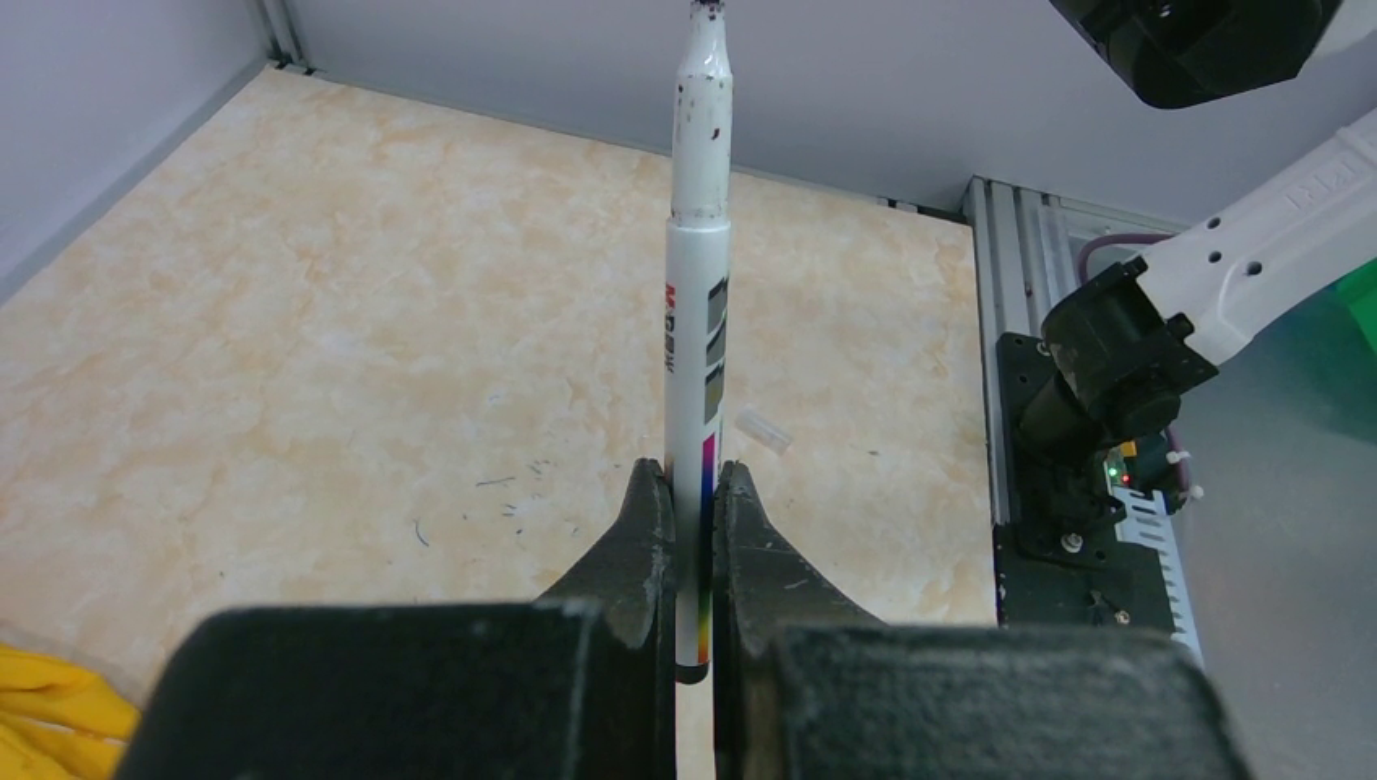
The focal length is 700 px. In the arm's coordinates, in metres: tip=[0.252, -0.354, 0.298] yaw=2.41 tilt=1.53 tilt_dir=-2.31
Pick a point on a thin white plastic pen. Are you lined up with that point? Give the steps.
Thin white plastic pen: at (700, 311)
Where the gripper would land, going straight down: (699, 481)
Error right in the picture ≈ -0.003 m
Error up in the picture ≈ 0.000 m
Picture right, in the arm's axes = (cos(yaw), sin(yaw)) = (cos(2.41), sin(2.41)) = (-0.744, 0.668)
Picture up, in the arm's axes = (-sin(yaw), cos(yaw)) = (-0.668, -0.744)
Move = error right × picture right + error up × picture up = -0.003 × (-0.744, 0.668) + 0.000 × (-0.668, -0.744) = (0.002, -0.002) m
Goal = tip + move = (0.252, -0.354) + (0.002, -0.002) = (0.254, -0.356) m
Length of the move = √(0.002² + (-0.002)²) = 0.003 m
Lined up (within 0.02 m)? 0.003 < 0.02, so yes
